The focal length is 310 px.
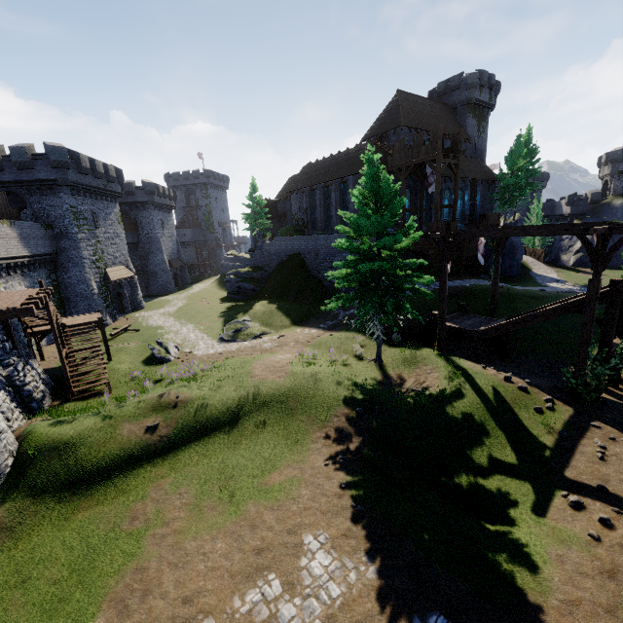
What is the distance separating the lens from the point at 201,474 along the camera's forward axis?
37.0ft

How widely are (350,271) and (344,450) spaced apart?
8.70m

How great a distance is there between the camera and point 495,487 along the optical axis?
9.58 metres

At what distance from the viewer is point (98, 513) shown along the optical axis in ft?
32.6

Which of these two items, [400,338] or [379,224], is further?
[400,338]

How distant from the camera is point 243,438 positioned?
42.6 ft

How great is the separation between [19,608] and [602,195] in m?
77.3

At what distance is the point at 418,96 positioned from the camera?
140 feet

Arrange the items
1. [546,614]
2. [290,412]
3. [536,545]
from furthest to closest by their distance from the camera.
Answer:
[290,412]
[536,545]
[546,614]

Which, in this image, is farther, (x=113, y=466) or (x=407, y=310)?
(x=407, y=310)

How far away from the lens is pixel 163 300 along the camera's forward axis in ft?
149

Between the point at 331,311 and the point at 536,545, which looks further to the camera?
the point at 331,311

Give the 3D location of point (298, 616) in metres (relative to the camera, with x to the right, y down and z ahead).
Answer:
(-0.28, 6.50, 6.63)

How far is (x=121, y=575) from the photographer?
312 inches

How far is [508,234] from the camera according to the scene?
1356 cm

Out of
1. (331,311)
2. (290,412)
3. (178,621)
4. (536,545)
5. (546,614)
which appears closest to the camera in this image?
(546,614)

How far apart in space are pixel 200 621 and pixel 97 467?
693cm

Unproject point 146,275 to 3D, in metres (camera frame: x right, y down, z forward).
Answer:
(-26.70, -5.75, 50.41)

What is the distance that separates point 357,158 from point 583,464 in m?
32.1

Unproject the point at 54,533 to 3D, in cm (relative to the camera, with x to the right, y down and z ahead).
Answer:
(-764, 662, 927)

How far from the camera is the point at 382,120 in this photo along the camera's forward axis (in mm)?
40750

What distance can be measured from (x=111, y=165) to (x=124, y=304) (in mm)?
15856

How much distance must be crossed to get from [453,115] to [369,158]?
42.0 metres
